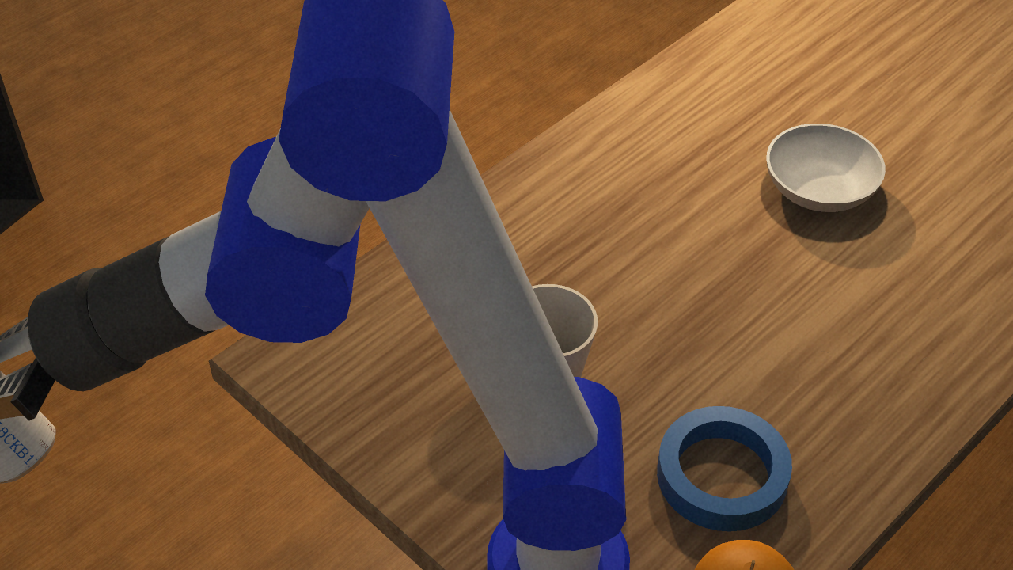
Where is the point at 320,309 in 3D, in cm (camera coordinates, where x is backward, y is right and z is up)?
(-79.3, -10.6, -1.4)

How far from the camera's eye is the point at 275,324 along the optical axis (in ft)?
2.636

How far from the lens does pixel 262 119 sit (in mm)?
2544

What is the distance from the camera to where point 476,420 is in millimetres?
1177

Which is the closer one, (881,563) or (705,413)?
(705,413)

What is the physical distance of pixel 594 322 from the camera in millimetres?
1149

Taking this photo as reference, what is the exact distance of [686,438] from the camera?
3.754 ft

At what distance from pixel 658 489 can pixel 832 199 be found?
0.388 meters

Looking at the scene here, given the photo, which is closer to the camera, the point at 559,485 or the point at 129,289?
the point at 129,289

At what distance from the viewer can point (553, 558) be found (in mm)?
995

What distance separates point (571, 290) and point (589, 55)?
1.568 m

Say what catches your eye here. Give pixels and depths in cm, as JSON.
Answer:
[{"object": "bowl", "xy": [825, 167], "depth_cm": 138.4}]

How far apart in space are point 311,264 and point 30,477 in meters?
1.408

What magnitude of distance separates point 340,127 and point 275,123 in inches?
74.90

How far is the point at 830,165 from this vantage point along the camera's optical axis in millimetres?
1384

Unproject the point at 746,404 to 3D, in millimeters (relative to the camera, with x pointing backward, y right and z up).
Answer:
(-1190, 206, -102)

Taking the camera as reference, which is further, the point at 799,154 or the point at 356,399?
the point at 799,154

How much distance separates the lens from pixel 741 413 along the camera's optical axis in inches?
45.39
